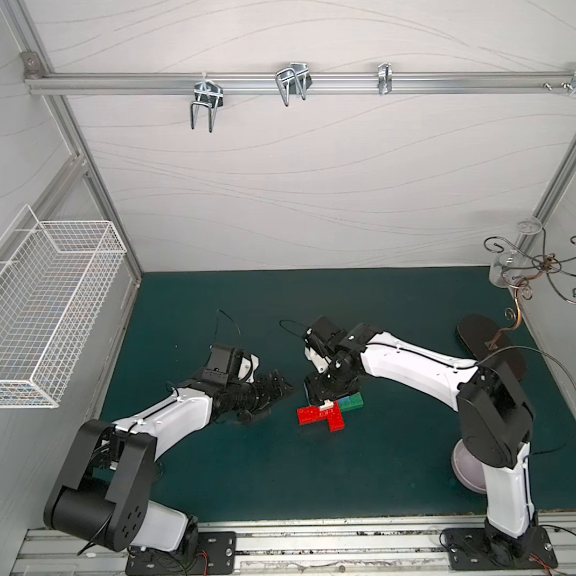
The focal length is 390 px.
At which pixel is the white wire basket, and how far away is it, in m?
(19, 328), 0.703 m
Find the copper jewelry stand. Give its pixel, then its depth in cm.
(495, 348), 104.1 cm
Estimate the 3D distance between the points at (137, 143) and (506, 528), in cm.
109.2
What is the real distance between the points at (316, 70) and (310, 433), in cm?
79.1
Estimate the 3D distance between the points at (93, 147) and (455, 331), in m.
1.034
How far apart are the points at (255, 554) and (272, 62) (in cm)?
98.4
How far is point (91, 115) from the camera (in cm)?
88.9
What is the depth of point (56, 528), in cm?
44.1
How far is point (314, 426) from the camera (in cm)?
90.9
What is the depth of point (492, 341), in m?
1.034
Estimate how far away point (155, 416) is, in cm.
53.6
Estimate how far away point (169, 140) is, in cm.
93.9
